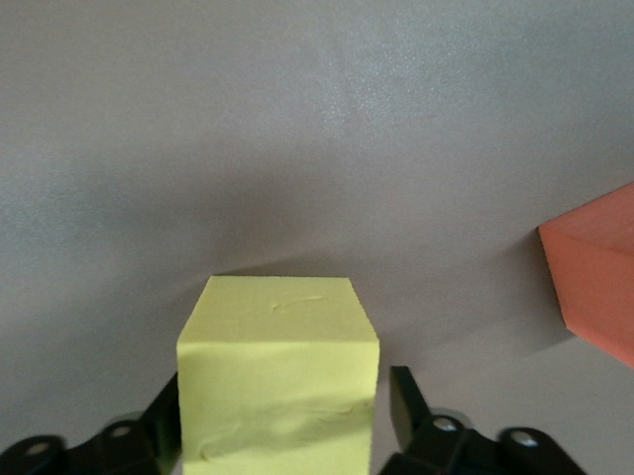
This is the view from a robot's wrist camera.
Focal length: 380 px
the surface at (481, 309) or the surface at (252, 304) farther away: The surface at (481, 309).
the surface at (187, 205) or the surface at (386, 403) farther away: The surface at (386, 403).
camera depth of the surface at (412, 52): 15.5 centimeters.
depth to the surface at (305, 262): 17.3 centimeters.
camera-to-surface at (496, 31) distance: 15.7 centimeters.
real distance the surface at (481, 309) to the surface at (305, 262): 9.1 centimeters.
